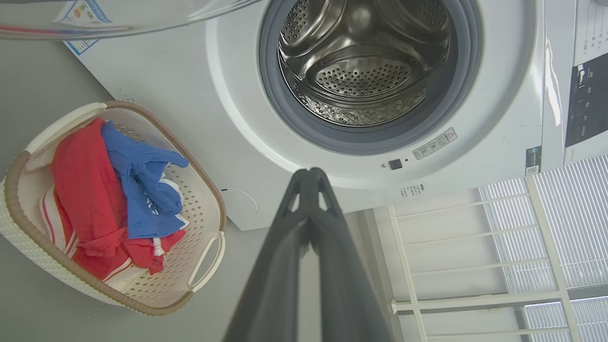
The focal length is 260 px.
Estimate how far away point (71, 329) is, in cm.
38.0
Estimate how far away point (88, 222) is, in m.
0.352
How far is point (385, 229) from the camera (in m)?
2.088
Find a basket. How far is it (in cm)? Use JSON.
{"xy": [159, 293], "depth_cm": 41.3}
